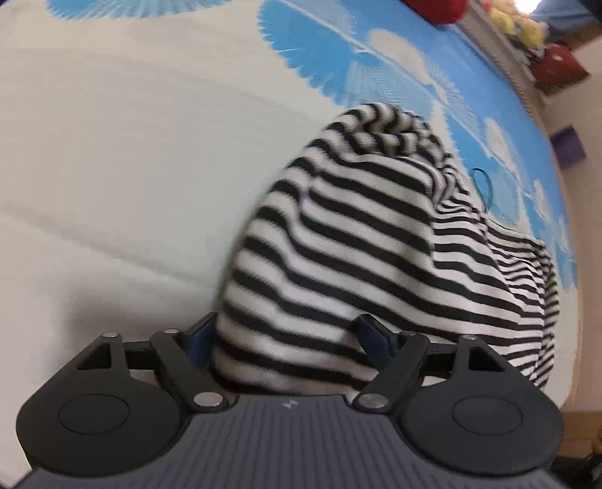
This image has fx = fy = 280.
**What is the distance between the striped garment @ (376,241) and the surface at (451,76), measured point to point?**
0.534 meters.

**quick q: the surface at (495,167) farther from cam than the striped garment @ (376,241)?**
Yes.

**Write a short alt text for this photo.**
A black gripper reaches toward a bunched-up black and white striped cloth lying on a pale surface with a blue pattern.

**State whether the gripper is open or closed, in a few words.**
The gripper is open.

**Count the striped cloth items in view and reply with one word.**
One

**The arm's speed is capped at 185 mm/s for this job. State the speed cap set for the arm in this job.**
The arm's speed is capped at 185 mm/s.

